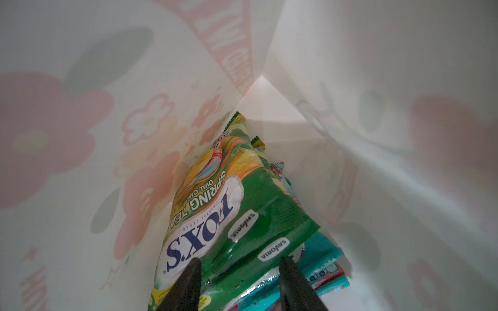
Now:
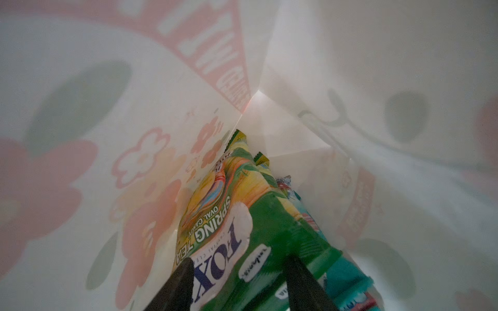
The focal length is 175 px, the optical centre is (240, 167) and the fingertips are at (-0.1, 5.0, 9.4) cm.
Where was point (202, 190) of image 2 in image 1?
[199, 165]
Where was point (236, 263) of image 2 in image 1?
[226, 226]
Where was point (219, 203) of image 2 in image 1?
[214, 177]
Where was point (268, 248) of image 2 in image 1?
[256, 213]
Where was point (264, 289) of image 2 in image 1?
[249, 253]
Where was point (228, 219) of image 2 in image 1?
[222, 190]
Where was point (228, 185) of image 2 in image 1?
[224, 161]
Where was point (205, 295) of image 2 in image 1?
[196, 253]
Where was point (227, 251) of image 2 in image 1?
[219, 217]
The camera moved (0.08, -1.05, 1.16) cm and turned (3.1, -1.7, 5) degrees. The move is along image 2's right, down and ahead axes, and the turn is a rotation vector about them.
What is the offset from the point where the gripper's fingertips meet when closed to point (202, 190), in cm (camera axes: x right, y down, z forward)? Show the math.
Match in image 1: (199, 165)
Lens distortion: small, but non-square pixels can throw off triangulation
Depth by eye ≈ 16.7 cm
Right of the camera = (x - centre x) · depth / focal length = (202 - 240) · 16.7 / 175 = -3.6 cm
Down from the camera = (y - centre y) · depth / focal length = (190 - 167) · 16.7 / 175 = 2.2 cm
From the fingertips = (right, down, depth) - fingertips = (-3.6, 2.2, 16.7) - (-0.1, 5.0, 9.4) = (-3.5, -2.8, 7.3) cm
Is that point where the fingertips would close? no
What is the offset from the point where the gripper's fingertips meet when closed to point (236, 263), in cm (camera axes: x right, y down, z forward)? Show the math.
Match in image 1: (226, 226)
Lens distortion: small, but non-square pixels can throw off triangulation
Depth by eye ≈ 10.8 cm
Right of the camera ≈ -0.2 cm
Down from the camera ≈ 5.5 cm
From the fingertips = (right, down, depth) - fingertips = (-0.2, 5.5, 10.8) - (-0.1, 5.0, 9.4) = (-0.1, 0.5, 1.4) cm
Is that point where the fingertips would close? maybe
